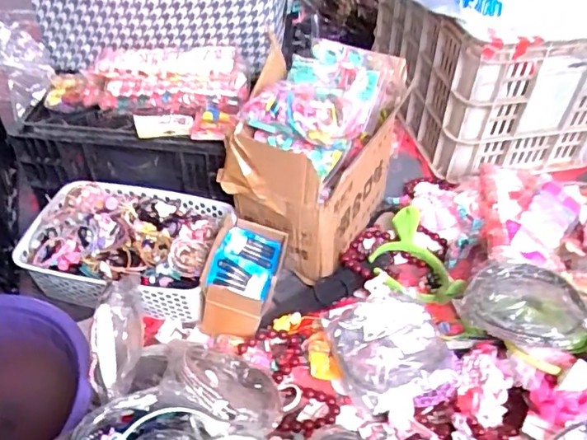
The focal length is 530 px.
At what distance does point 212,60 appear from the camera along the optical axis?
86.9 centimetres

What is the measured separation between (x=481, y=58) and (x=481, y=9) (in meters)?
0.083

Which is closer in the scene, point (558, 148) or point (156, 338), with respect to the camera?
point (156, 338)

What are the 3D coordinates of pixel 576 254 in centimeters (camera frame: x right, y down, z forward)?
(45.5, 5.5, 84.7)

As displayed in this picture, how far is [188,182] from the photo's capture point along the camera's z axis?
89.0 cm

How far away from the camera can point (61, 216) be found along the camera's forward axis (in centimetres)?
83.7

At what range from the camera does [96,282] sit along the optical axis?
752mm

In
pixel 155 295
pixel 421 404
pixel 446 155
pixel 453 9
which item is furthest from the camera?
pixel 446 155

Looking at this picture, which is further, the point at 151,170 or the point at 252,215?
the point at 151,170

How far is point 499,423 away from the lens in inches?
26.79

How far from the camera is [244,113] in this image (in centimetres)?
73.0

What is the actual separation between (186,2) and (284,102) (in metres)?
0.298

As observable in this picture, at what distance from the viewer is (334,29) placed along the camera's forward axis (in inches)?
55.86

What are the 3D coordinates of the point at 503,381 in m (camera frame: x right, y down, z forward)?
(0.266, 0.205, 0.669)

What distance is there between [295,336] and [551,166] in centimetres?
66.5

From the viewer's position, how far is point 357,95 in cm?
71.5

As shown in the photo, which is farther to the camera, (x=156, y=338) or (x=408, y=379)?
(x=156, y=338)

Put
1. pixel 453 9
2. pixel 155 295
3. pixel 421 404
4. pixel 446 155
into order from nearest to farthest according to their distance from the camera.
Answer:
pixel 421 404 → pixel 155 295 → pixel 453 9 → pixel 446 155

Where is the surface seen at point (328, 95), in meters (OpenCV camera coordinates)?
(0.047, -0.167, 0.711)

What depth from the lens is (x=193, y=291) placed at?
735 mm

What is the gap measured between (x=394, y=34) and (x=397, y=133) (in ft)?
0.714

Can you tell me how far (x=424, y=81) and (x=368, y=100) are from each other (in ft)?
1.228

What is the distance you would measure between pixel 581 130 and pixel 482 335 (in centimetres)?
51.5
